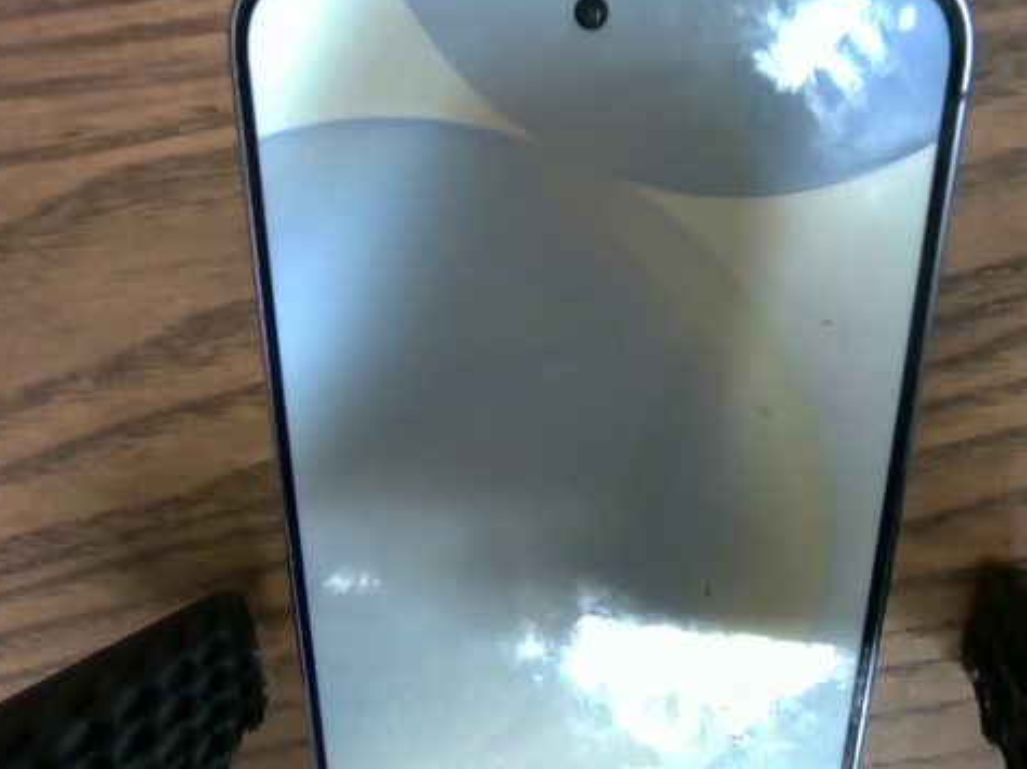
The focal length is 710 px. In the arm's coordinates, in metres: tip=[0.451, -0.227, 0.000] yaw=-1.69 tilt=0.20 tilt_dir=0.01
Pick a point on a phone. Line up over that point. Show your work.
Phone: pixel (602, 189)
Spot straight below the gripper: (589, 629)
Offset right in the picture ≈ 0.001 m
Offset up in the picture ≈ 0.058 m
Picture right, in the arm's axes = (cos(yaw), sin(yaw)) = (cos(-1.69), sin(-1.69)) = (-0.119, -0.993)
Picture up, in the arm's axes = (-sin(yaw), cos(yaw)) = (0.993, -0.119)
Move = offset right · picture right + offset up · picture up = 0.001 · (-0.119, -0.993) + 0.058 · (0.993, -0.119) = (0.057, -0.008) m
Goal = tip + move = (0.451, -0.227) + (0.057, -0.008) = (0.508, -0.235) m
Length of the move = √(0.057² + (-0.008)²) = 0.058 m
Lined up already (within 0.02 m)? 0.058 ≥ 0.02, so no
